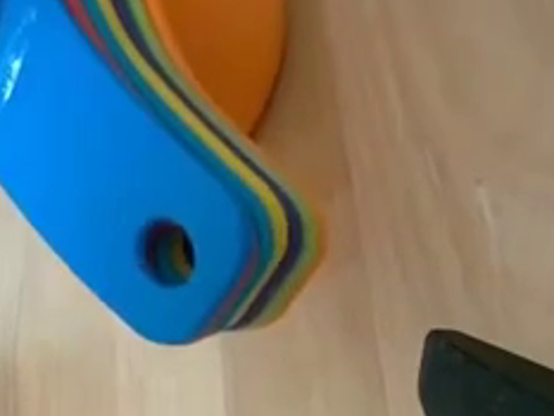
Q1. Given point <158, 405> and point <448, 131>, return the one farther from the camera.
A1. Point <158, 405>.

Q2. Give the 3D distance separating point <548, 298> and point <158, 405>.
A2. I get 110 mm.

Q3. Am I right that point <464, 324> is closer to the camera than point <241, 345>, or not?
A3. Yes

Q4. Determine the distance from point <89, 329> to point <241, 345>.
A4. They're about 71 mm apart.

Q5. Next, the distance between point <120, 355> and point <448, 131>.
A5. I'd say 119 mm.

